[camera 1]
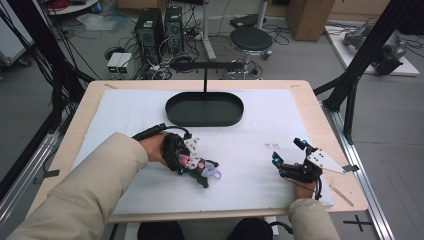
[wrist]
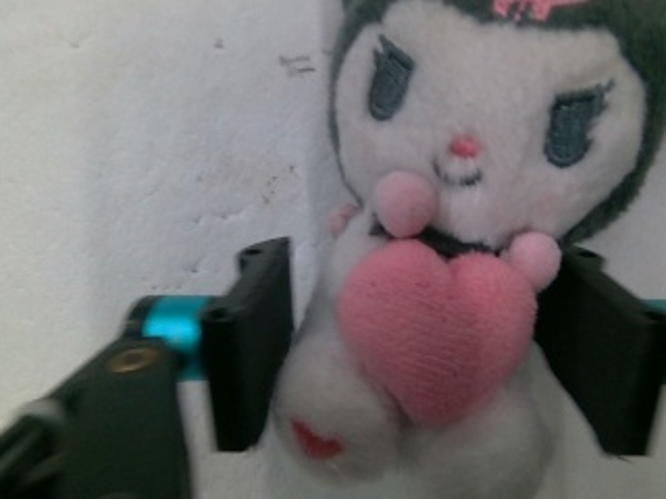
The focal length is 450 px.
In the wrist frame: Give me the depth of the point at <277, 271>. Estimated at 8.2 centimetres.
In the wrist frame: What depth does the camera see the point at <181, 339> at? Roughly 7.1 centimetres.
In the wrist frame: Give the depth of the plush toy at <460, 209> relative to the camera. I'd estimate 6.7 centimetres.
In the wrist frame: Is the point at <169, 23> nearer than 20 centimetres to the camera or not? Yes.
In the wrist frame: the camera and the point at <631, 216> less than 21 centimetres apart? Yes.
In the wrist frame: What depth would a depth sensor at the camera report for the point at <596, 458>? Roughly 10.7 centimetres from the viewpoint.
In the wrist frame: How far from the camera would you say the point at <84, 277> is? Around 12.2 centimetres.
